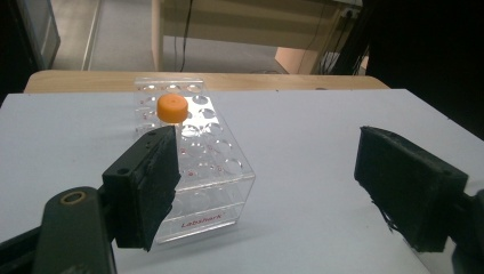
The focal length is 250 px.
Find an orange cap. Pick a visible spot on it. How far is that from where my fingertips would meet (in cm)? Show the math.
Where the fingertips would meet: at (262, 153), depth ≈ 11.4 cm
Orange cap: at (171, 107), depth ≈ 16.4 cm
Forward = object depth - fingertip depth = 16.4 - 11.4 = 5.0 cm
Right of the fingertips ≈ -5.6 cm
Down from the fingertips ≈ -2.7 cm
Distance = sqrt(forward^2 + right^2 + down^2) = sqrt(5.0^2 + (-5.6)^2 + (-2.7)^2) = 8.0 cm
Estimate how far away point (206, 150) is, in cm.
21.5
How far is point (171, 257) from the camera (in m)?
0.208
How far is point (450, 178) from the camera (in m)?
0.064
